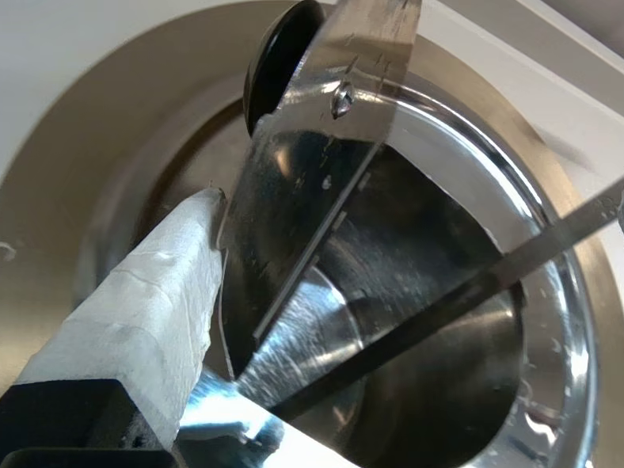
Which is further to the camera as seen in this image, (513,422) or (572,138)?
(572,138)

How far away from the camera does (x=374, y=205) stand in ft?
0.831

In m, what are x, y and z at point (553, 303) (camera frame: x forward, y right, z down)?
(0.259, 0.129, 0.037)

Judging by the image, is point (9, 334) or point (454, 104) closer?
point (9, 334)

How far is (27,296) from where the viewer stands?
0.171 metres

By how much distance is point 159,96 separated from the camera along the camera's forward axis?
197 millimetres

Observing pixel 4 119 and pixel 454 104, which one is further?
pixel 454 104

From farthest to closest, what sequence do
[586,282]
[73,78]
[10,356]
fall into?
[586,282] → [73,78] → [10,356]

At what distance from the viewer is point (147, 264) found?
4.00 inches

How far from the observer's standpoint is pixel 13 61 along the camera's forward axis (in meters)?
0.205

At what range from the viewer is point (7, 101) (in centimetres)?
19.8

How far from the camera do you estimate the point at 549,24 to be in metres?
0.313

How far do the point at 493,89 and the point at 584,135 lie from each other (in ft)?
0.300

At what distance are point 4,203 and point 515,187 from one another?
23.4cm

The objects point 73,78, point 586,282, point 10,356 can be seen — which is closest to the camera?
point 10,356

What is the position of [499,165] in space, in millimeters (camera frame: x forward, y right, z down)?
(278, 105, -39)

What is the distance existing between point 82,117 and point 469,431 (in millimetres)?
198

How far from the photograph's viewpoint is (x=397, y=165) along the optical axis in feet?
0.837

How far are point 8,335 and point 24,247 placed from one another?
0.027 m

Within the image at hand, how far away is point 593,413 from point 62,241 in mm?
249

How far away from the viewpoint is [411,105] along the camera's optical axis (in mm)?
268

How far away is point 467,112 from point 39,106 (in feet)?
0.665

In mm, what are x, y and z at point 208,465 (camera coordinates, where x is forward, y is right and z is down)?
(163, -31, 71)
